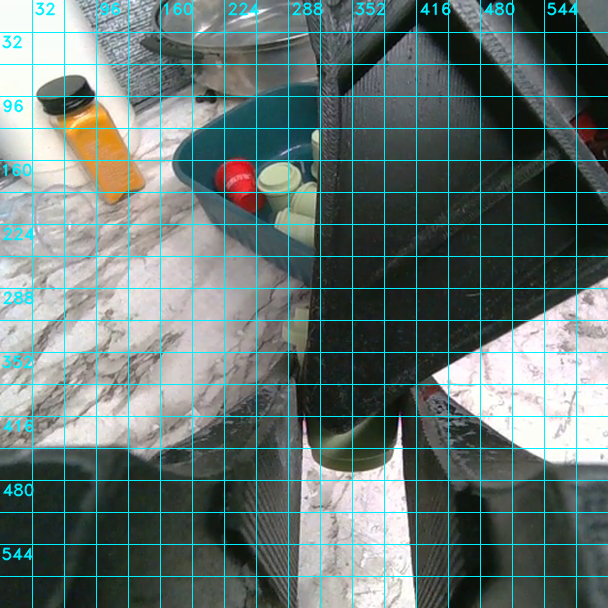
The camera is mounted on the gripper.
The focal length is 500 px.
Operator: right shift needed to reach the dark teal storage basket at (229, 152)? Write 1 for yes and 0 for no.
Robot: 0
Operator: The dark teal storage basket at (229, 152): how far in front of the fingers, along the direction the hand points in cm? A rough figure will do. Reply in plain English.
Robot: The dark teal storage basket at (229, 152): 31 cm.
